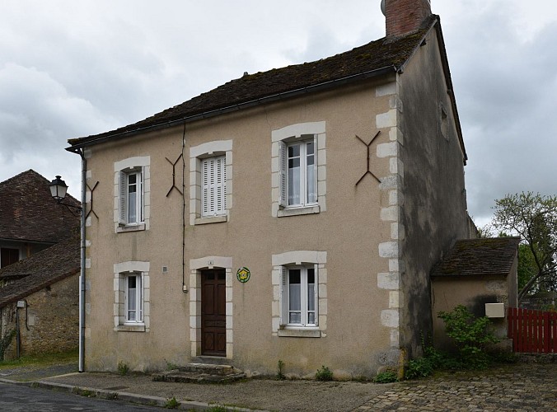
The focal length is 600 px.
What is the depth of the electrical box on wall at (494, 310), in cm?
1164.8
